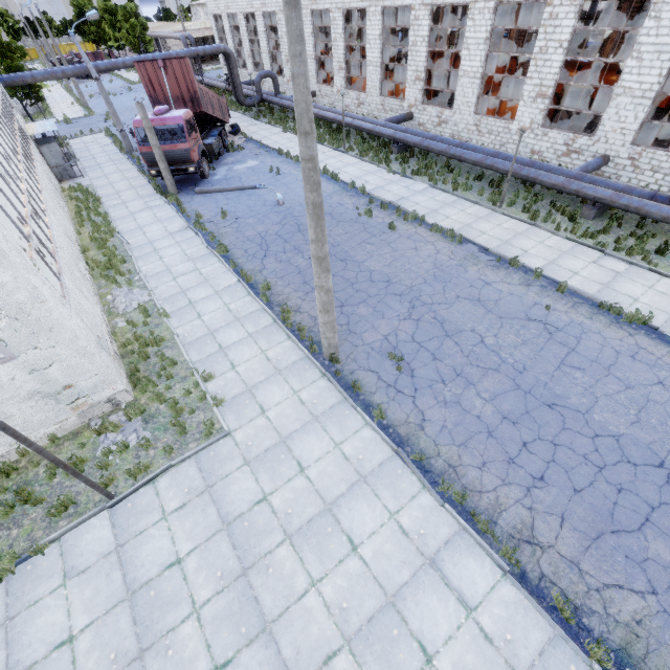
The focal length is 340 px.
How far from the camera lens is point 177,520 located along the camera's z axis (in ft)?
24.2

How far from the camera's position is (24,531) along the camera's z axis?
742 cm

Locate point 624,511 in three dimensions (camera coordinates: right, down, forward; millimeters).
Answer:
(5981, 3645, 6922)

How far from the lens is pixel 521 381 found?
30.5 feet

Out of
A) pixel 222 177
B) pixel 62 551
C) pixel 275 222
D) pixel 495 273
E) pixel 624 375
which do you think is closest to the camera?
pixel 62 551

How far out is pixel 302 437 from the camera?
8.56 m

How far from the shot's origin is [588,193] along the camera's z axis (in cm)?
1447

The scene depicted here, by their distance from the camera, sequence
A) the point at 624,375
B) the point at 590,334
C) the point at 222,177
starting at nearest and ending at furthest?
1. the point at 624,375
2. the point at 590,334
3. the point at 222,177

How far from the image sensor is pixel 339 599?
20.4 feet

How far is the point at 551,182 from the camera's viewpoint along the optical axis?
15.5m

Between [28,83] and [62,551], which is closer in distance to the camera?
[62,551]

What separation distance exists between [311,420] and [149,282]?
9722mm

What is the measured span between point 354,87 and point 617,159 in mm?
24802

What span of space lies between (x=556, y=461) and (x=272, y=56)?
46.2m

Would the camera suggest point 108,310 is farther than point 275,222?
No

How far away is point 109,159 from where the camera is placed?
25719 millimetres

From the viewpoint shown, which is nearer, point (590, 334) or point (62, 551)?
point (62, 551)

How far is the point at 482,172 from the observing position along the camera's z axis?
1847cm

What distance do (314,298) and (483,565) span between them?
29.7 ft

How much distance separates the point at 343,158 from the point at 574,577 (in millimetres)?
23389

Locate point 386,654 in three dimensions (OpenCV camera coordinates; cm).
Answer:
(88, 541, 567)

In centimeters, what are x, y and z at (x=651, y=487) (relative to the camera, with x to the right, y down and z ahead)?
(681, 328, 720)

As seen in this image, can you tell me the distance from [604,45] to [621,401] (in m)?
35.8
